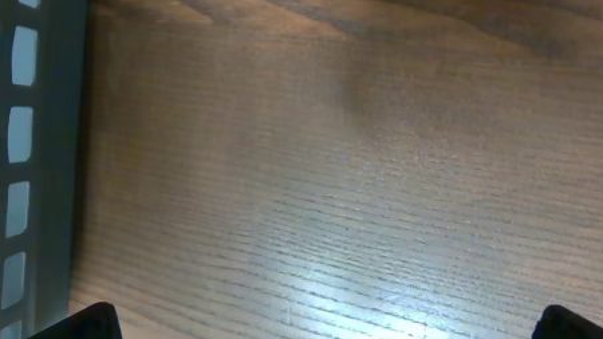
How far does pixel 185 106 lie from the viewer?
9.68 inches

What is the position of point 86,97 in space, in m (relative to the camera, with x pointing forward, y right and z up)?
(0.263, -0.126, 0.042)

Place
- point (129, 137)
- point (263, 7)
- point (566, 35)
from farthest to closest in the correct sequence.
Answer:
point (129, 137)
point (263, 7)
point (566, 35)

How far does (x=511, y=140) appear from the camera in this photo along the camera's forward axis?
20.3 cm

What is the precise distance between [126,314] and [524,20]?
0.272 meters

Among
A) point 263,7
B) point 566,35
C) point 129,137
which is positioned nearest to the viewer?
point 566,35

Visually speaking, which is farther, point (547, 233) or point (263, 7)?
point (263, 7)

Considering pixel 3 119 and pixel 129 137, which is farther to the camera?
pixel 129 137

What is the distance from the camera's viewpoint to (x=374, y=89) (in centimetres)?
21.8

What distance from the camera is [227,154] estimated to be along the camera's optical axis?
0.242m

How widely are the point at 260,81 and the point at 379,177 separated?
8.1 centimetres

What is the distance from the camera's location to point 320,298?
23.4cm

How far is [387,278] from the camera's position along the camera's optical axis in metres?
0.224

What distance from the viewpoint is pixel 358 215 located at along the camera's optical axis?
22.5cm

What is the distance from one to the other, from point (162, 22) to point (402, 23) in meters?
0.131

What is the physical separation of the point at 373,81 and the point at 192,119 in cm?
10.2

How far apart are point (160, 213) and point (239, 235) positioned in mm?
50

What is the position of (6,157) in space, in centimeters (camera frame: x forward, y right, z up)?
(20.6, -13.5, 0.5)

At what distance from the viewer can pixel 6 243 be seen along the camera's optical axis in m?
0.213

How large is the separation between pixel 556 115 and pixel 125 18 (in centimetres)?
23.3

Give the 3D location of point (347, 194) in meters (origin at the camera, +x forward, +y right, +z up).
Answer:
(0.226, 0.024, -0.013)

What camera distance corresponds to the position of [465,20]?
0.669 ft
